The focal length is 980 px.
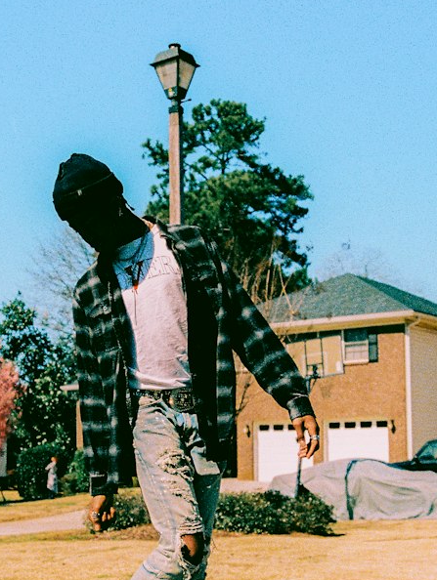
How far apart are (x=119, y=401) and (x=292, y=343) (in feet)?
91.0

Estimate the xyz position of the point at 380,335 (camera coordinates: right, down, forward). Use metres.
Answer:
(5.18, 1.49, 31.71)

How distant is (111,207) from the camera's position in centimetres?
367

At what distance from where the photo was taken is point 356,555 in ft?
38.3

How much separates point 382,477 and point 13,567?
11249 millimetres

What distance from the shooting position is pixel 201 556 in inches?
134

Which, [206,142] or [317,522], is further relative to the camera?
[206,142]

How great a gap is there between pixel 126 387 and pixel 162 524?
540mm

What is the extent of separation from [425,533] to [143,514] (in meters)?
4.61

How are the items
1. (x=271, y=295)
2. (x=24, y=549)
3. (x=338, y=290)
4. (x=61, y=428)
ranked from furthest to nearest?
(x=61, y=428), (x=338, y=290), (x=271, y=295), (x=24, y=549)

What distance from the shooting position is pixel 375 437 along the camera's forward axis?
1228 inches

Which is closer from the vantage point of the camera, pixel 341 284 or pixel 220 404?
pixel 220 404

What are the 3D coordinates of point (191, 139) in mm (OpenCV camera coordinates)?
(-1424, -7520, 50090)

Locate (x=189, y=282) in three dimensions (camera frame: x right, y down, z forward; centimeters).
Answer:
(-11, -2, 369)

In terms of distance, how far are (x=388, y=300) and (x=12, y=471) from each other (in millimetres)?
19397

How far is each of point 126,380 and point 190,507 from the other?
547mm

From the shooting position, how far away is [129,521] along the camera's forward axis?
1544 centimetres

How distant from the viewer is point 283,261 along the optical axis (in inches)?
1940

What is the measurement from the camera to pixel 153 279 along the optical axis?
12.0 ft

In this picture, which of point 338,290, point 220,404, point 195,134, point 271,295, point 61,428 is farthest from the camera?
point 195,134

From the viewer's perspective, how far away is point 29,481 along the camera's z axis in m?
31.7

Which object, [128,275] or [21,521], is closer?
[128,275]

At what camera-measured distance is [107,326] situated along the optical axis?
371cm
